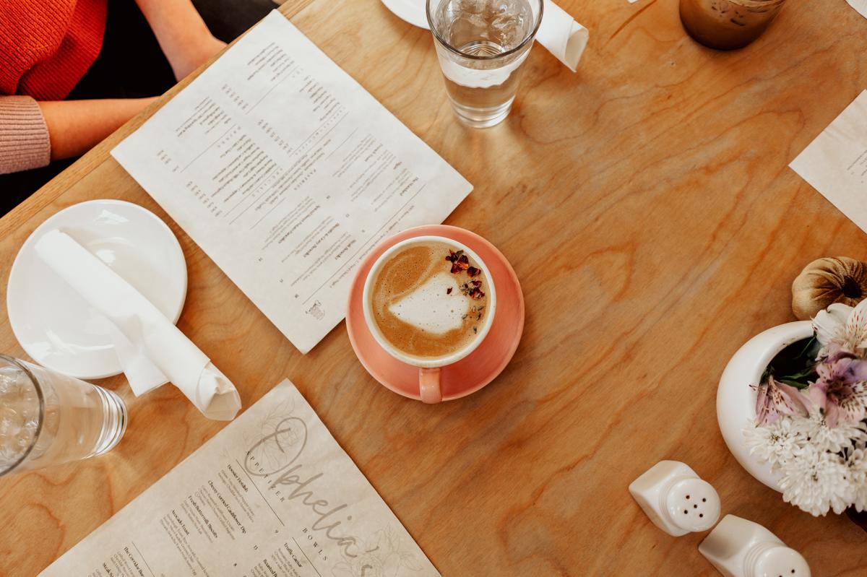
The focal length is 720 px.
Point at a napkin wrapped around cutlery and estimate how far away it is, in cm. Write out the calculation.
Position in the image: (141, 330)
Opposite edges: (42, 237), (231, 419)
Size in pixels = √((231 - 42)² + (419 - 237)²) = 262 px
Actual size ≈ 23.7 cm
Depth = focal length × actual size / size in pixels = 720 × 23.7 / 262 = 65.1 cm
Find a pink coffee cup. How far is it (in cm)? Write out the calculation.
Position in the image: (428, 362)
Opposite edges: (419, 237), (434, 402)
Size in pixels = √((434 - 419)² + (402 - 237)²) = 166 px
Actual size ≈ 13.8 cm
Depth = focal length × actual size / size in pixels = 720 × 13.8 / 166 = 59.9 cm
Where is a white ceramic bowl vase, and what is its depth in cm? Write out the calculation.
Position in the image: (745, 395)
Opposite edges: (735, 458), (768, 329)
Size in pixels = √((768 - 735)² + (458 - 329)²) = 133 px
Actual size ≈ 11.0 cm
Depth = focal length × actual size / size in pixels = 720 × 11.0 / 133 = 59.5 cm
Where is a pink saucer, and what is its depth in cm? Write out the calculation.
Position in the image: (465, 367)
Opposite edges: (356, 351), (523, 299)
Size in pixels = √((523 - 356)² + (351 - 299)²) = 175 px
Actual size ≈ 16.1 cm
Depth = focal length × actual size / size in pixels = 720 × 16.1 / 175 = 66.2 cm
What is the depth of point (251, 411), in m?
0.67
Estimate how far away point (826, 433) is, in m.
0.48
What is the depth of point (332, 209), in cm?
71.5
